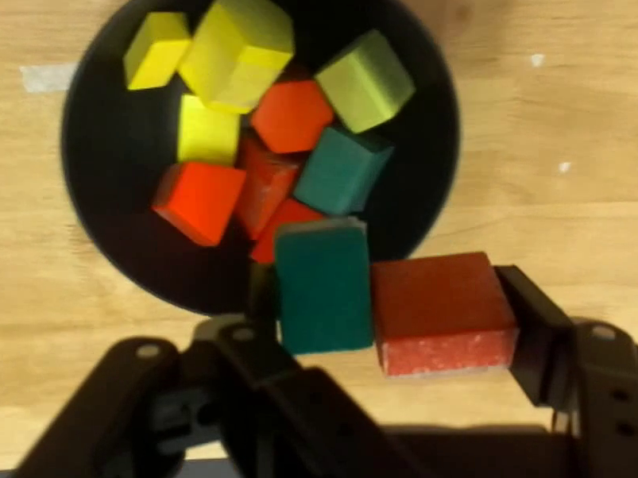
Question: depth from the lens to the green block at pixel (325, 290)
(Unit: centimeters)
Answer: roughly 15.6 centimeters

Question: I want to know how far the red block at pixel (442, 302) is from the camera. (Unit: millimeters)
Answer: roughly 152 millimeters

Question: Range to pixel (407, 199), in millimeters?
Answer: roughly 291 millimeters

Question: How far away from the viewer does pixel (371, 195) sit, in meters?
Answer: roughly 0.310 meters

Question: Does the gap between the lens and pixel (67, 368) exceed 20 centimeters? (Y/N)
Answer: Y

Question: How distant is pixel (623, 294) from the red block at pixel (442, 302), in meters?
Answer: roughly 0.313 meters

